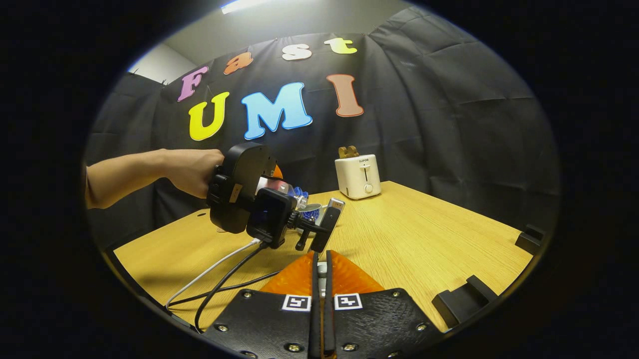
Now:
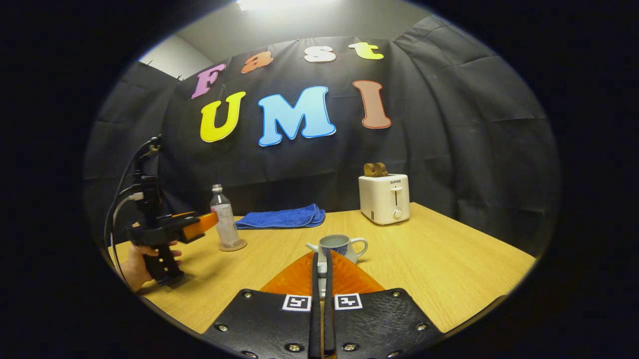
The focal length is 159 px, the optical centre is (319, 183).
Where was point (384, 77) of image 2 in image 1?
[357, 69]
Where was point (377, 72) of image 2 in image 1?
[350, 65]
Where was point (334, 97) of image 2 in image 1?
[310, 91]
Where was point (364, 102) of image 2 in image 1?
[338, 94]
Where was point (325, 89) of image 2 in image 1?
[302, 84]
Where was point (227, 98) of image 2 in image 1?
[213, 99]
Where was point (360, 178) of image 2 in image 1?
[336, 161]
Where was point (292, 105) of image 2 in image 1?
[272, 101]
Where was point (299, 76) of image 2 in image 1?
[277, 73]
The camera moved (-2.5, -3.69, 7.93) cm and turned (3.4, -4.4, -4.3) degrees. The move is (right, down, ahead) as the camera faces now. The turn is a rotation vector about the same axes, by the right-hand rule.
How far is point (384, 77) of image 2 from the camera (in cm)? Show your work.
In image 1: (357, 69)
Lens distortion: too large to triangulate
Estimated depth ~ 63.1 cm
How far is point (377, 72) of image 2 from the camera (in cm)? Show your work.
In image 1: (350, 65)
Lens distortion: too large to triangulate
Estimated depth ~ 63.1 cm
